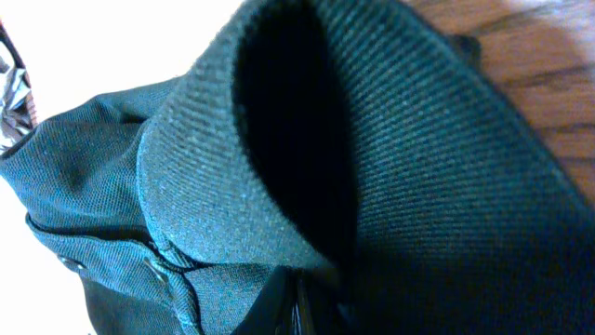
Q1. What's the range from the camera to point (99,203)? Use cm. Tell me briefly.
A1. Point (99,203) appears at a camera distance of 12.2 cm.

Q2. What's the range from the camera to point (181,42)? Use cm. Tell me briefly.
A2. Point (181,42) appears at a camera distance of 11.6 cm.

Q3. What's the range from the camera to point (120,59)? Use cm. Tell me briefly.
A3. Point (120,59) appears at a camera distance of 15.4 cm.

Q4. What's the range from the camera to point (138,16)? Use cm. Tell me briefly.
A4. Point (138,16) appears at a camera distance of 12.9 cm.

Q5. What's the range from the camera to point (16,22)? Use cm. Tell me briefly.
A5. Point (16,22) appears at a camera distance of 25.7 cm.

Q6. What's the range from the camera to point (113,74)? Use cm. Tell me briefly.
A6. Point (113,74) appears at a camera distance of 16.7 cm.

